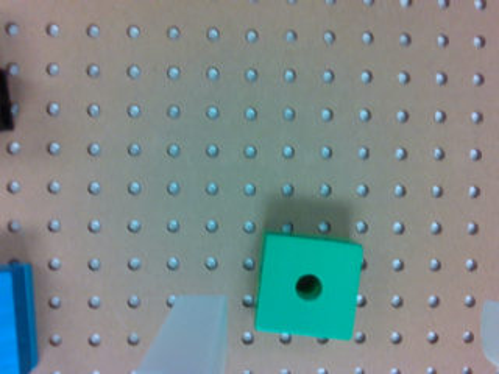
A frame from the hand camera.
need width of the green block
(1) 4.0 centimeters
(2) 6.1 centimeters
2
Report the depth value at the green block.
(1) 29.0 centimeters
(2) 55.1 centimeters
1
